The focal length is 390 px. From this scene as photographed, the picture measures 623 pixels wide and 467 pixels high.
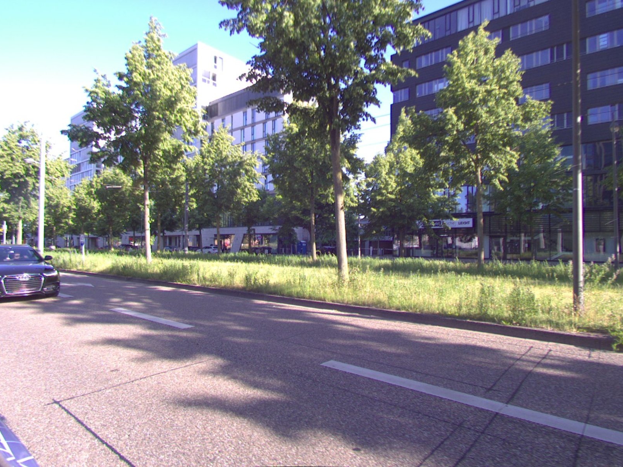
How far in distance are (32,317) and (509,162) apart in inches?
824

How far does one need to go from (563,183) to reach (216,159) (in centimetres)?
2524

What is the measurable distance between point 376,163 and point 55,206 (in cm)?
4754

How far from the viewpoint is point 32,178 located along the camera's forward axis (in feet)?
92.0

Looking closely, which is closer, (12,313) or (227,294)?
(12,313)

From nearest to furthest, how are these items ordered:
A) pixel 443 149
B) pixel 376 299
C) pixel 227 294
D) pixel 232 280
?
pixel 376 299 < pixel 227 294 < pixel 232 280 < pixel 443 149

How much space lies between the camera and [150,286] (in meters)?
13.3

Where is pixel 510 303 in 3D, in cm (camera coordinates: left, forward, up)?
(-358, 710, -123)

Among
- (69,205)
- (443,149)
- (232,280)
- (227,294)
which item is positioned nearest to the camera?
(227,294)

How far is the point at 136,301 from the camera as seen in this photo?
10.3m

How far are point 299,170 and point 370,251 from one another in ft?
139

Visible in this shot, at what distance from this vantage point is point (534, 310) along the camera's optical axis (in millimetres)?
6239

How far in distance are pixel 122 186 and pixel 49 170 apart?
14.7 metres

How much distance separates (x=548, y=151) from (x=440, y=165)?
1234 centimetres

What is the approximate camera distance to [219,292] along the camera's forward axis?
11148mm

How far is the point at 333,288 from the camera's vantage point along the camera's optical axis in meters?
9.78

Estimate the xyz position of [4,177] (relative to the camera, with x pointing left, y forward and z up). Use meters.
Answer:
(22.18, 27.54, 3.97)

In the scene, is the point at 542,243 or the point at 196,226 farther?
the point at 196,226

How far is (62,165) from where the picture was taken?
30.2 meters

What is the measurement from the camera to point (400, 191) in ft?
97.8

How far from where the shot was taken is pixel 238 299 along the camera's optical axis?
34.1 feet

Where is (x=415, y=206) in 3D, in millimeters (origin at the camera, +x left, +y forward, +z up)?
(-7964, 29965, 2020)

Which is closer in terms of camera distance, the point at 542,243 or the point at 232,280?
the point at 232,280
